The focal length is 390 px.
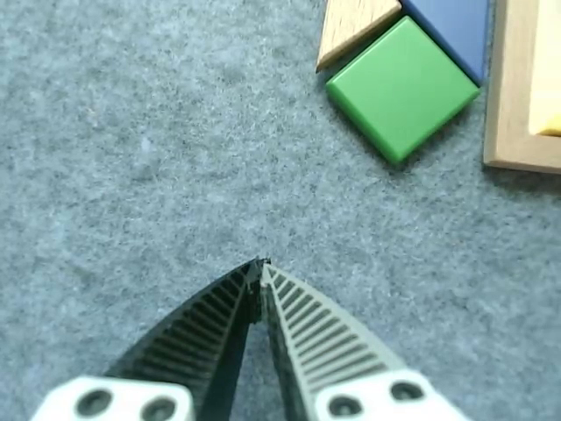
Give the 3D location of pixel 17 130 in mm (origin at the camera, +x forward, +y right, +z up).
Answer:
(142, -93, 29)

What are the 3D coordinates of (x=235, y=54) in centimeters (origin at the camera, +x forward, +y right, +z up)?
(14.0, -1.5, 5.5)

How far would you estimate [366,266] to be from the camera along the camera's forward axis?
131 mm

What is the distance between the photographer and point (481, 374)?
0.127 meters

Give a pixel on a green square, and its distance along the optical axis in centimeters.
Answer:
(403, 88), 12.7 centimeters

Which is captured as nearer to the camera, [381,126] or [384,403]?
[384,403]

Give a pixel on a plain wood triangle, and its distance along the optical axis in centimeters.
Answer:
(355, 26), 12.9 centimeters

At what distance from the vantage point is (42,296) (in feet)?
0.447

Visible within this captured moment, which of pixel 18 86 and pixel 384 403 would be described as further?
pixel 18 86

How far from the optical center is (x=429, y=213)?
0.432 ft

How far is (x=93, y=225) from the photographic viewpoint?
5.41 inches

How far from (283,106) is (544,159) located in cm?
8.4

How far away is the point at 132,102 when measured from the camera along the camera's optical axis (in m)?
0.140

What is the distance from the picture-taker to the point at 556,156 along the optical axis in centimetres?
12.2

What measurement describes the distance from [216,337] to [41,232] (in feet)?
0.277

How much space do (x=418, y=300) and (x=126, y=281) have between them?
0.098m

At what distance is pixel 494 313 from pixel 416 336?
0.026 m

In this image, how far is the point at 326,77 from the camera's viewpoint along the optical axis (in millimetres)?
138
